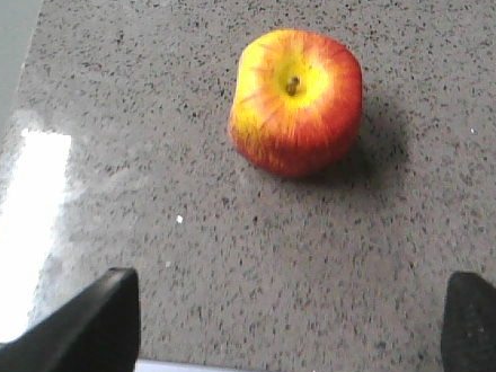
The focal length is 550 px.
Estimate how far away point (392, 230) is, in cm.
29.9
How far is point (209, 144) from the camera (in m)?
0.313
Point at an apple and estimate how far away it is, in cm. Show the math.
Position in the image: (293, 124)
Edges: (285, 176), (309, 32)
Size in pixels = sqrt((309 - 285)^2 + (176 - 32)^2) = 146 px
True size: about 7.2 cm
Distance from the camera = focal length * true size / size in pixels = 550 * 7.2 / 146 = 27.1 cm
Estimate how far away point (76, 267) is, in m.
0.289
